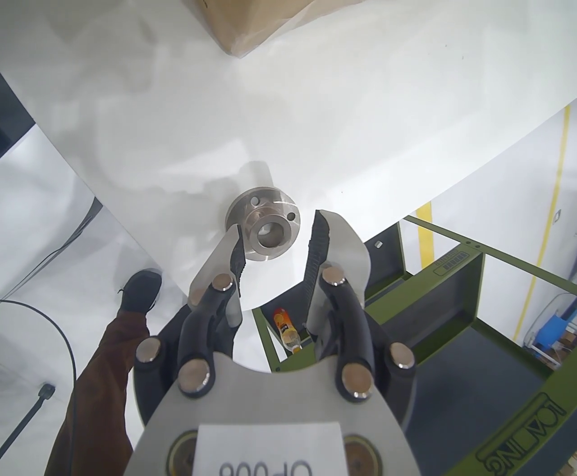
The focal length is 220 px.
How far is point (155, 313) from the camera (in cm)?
85.6
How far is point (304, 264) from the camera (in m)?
0.194
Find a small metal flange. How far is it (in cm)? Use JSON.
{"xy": [267, 215], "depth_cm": 13.8}
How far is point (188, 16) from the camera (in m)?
0.110
